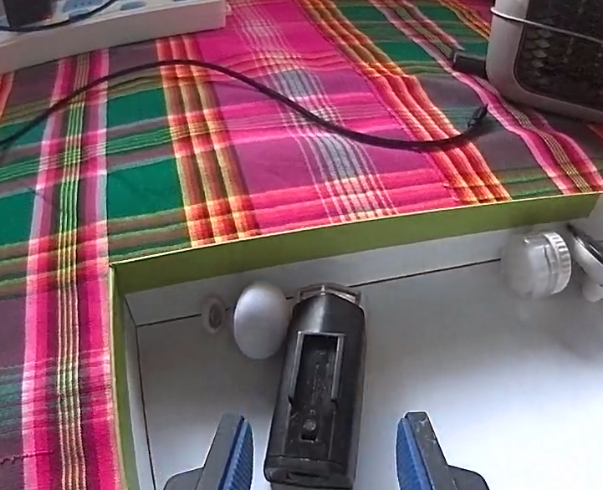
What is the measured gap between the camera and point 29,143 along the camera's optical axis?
0.866ft

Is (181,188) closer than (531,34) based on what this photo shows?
Yes

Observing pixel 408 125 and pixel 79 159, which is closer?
pixel 79 159

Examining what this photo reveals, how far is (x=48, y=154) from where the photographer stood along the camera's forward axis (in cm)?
25.6

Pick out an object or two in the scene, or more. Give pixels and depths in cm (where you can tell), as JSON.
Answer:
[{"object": "power strip", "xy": [71, 34], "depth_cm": 33.2}, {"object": "grey ball", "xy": [259, 318], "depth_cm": 16.1}, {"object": "trailing cable", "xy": [298, 109]}, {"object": "white cap", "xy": [532, 264], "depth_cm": 18.4}]

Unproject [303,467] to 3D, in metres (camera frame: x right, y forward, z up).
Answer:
(0.000, 0.131, -0.060)

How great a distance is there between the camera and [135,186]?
23.7 cm

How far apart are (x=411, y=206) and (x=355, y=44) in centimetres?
17.8

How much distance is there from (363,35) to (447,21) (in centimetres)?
9.7

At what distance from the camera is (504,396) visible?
16.8 centimetres

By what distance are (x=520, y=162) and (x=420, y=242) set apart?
11.8cm

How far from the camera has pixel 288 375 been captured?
0.152 meters

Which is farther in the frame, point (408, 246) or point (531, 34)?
point (531, 34)

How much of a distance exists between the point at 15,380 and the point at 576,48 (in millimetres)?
340

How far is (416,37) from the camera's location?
37.8 cm

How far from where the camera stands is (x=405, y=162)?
0.256m

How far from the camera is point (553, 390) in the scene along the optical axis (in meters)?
0.170

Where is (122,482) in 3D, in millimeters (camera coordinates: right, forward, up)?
(-45, 111, -57)
